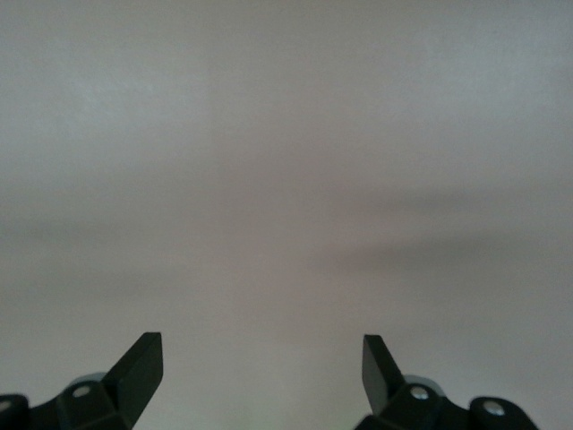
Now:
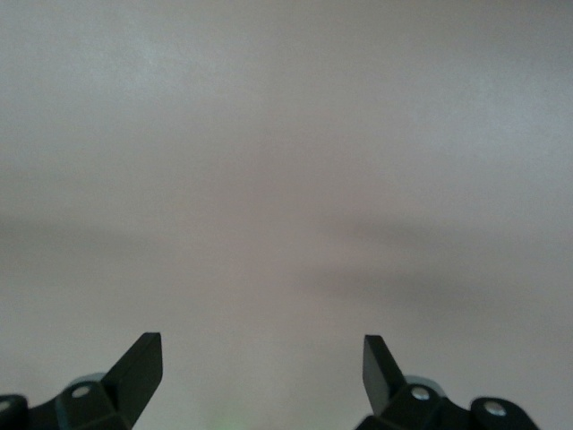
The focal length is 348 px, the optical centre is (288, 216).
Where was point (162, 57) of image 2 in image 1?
[99, 92]
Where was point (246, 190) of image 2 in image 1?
[213, 203]
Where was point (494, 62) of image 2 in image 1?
[434, 15]
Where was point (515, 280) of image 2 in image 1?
[512, 236]
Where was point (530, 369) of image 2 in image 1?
[551, 324]
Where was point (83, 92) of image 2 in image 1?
[33, 143]
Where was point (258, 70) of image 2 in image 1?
[195, 82]
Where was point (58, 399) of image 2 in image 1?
on the gripper
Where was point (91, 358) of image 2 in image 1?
hidden
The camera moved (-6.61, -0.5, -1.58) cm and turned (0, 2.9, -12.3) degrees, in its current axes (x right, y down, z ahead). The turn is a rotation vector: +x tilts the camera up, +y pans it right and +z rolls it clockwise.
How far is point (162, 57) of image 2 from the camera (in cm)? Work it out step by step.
Same point in image 1: (99, 92)
Lens distortion: small
Without the rotation = (99, 92) rotated by (0, -2.9, 12.3) degrees = (108, 48)
Parallax in x = 108 - 162 = -54 px
Pixels from centre = 108 - 288 = -180 px
Depth = (focal length · move right - pixels from centre · move ahead) / parallax = (348 · (-6.61) - (-180) · (-1.58)) / (-54) = (-2300.28 - 284.4) / (-54) = -2584.68 / (-54) = 47.9 cm
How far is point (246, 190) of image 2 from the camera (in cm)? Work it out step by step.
Same point in image 1: (213, 203)
Lens distortion: small
Without the rotation = (213, 203) rotated by (0, -2.9, 12.3) degrees = (199, 185)
Parallax in x = 199 - 246 = -47 px
Pixels from centre = 199 - 288 = -89 px
Depth = (focal length · move right - pixels from centre · move ahead) / parallax = (348 · (-6.61) - (-89) · (-1.58)) / (-47) = (-2300.28 - 140.62) / (-47) = -2440.9 / (-47) = 51.9 cm
